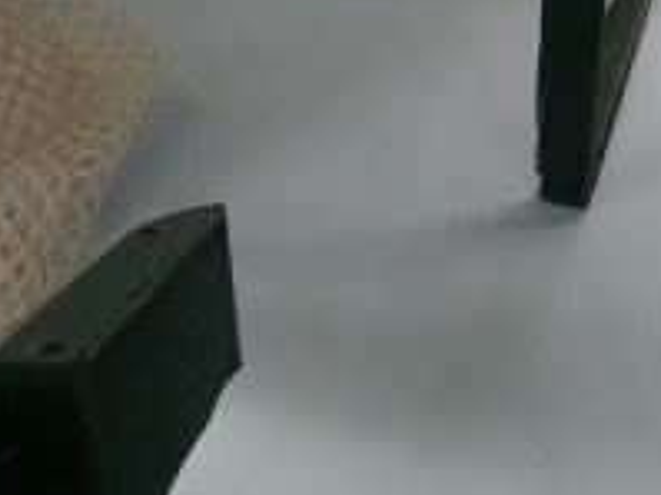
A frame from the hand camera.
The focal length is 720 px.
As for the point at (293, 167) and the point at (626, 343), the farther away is the point at (293, 167).
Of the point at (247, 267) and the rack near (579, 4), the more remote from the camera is the point at (247, 267).
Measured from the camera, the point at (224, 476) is 15 cm away.
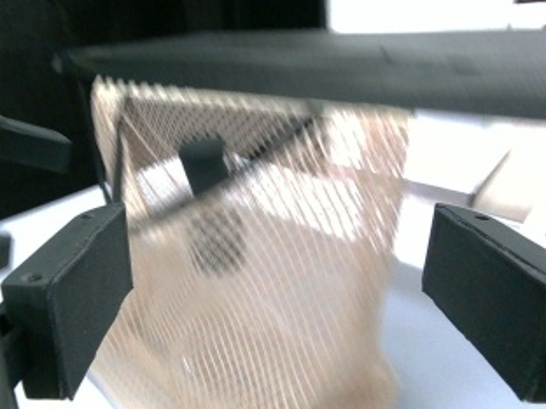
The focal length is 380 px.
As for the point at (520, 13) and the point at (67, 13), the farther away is the point at (520, 13).
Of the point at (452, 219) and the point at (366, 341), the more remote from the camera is the point at (366, 341).
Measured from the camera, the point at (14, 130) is 21 cm away.
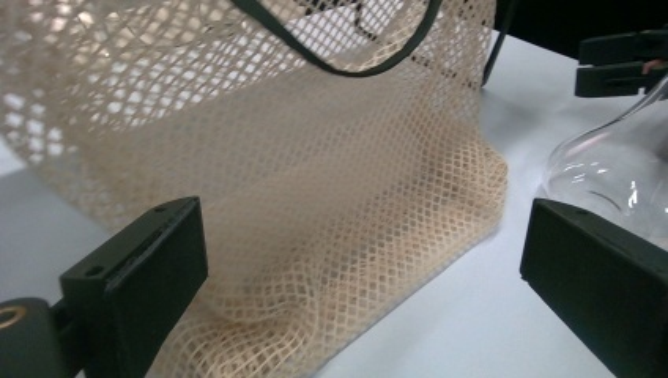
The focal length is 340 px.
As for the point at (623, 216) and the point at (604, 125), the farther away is the point at (604, 125).
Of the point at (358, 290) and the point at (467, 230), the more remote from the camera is the point at (467, 230).
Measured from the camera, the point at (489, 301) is 20 cm away.
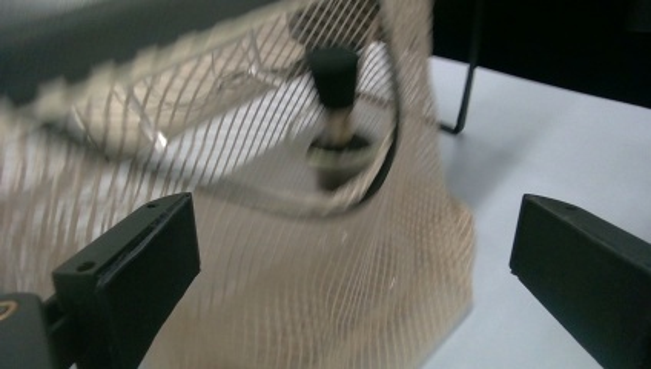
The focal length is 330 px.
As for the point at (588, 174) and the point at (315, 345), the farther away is the point at (588, 174).
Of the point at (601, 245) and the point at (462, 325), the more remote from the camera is the point at (462, 325).
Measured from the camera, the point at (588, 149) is 33 cm away.
